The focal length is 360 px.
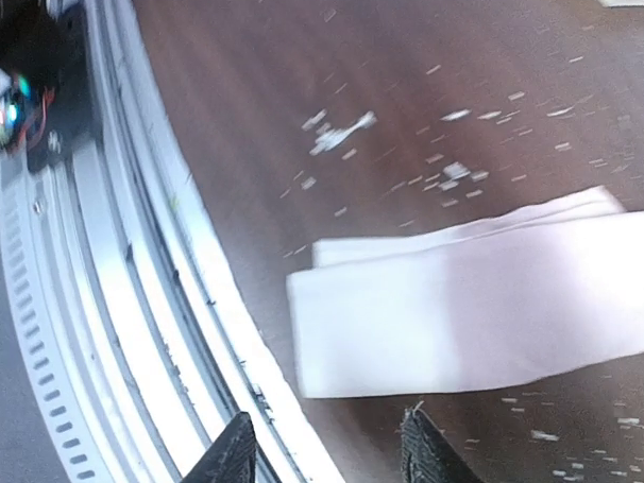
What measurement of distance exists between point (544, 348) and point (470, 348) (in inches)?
1.78

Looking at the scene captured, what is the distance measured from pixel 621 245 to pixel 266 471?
0.251 metres

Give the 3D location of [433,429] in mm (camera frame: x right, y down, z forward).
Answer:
(27, 46, 78)

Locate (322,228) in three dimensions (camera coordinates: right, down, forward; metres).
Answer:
(0.000, -0.007, 0.187)

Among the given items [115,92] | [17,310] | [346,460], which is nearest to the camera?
[346,460]

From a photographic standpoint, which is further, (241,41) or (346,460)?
(241,41)

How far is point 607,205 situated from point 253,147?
0.224 metres

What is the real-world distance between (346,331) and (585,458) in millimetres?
166

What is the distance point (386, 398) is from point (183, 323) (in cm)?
11.4

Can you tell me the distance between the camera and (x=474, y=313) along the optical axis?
172mm

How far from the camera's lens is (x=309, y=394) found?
0.553 ft

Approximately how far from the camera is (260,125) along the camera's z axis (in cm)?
20.4

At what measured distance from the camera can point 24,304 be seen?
185mm

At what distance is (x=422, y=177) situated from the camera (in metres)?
0.190

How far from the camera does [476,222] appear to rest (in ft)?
0.597

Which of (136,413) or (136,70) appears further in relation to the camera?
(136,70)

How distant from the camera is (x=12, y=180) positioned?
20.8cm

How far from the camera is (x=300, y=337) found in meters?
0.175

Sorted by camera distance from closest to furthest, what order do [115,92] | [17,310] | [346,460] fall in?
[346,460], [17,310], [115,92]

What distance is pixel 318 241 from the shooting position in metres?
0.186

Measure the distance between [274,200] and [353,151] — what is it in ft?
0.168

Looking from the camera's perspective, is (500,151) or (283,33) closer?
(500,151)

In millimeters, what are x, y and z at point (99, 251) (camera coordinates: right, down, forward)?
(-137, 6, 193)
